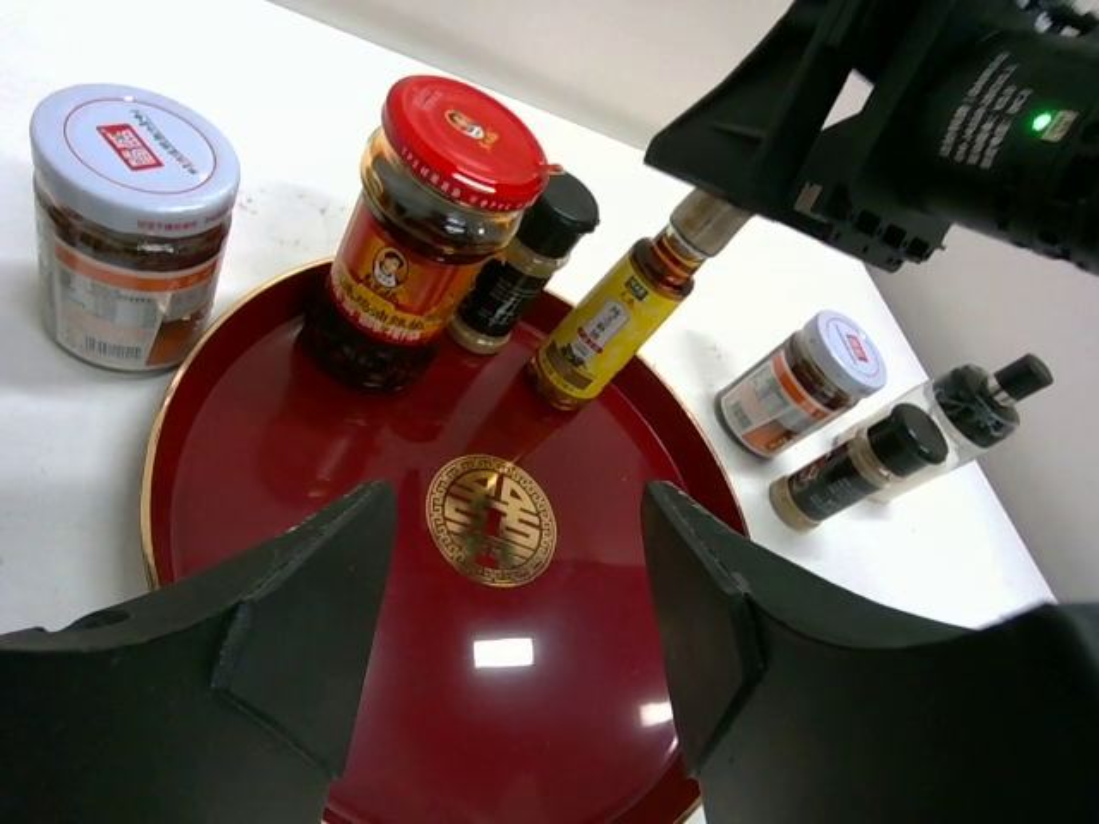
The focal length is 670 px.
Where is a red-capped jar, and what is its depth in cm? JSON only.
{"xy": [455, 167], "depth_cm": 23.0}
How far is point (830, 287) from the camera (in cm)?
69.3
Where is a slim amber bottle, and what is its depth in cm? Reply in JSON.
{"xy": [581, 356], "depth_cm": 35.6}
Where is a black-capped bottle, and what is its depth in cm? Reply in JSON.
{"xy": [562, 215], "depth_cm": 30.7}
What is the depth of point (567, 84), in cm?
59.5
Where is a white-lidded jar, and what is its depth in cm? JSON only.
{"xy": [134, 172], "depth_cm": 21.7}
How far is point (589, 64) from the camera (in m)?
0.581
